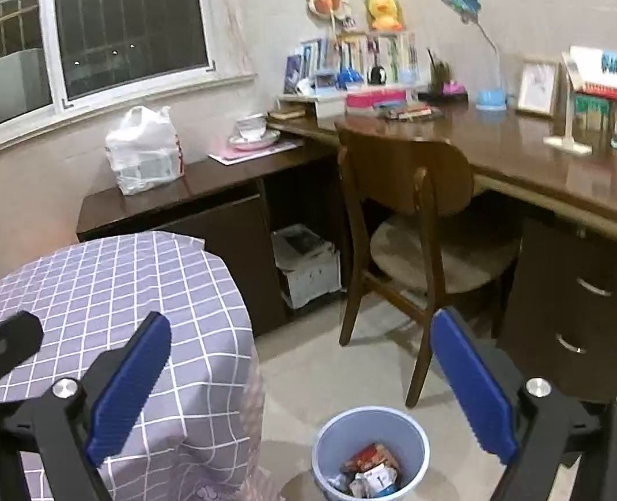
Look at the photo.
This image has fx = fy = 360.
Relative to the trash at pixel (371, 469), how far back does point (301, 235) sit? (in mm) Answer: about 821 millimetres
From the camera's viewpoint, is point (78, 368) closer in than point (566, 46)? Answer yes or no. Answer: yes
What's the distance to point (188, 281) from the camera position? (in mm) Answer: about 476 millimetres
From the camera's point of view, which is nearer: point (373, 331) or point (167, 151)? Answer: point (167, 151)
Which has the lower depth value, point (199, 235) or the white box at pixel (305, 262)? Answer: point (199, 235)
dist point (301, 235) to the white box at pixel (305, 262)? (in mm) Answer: about 229 millimetres
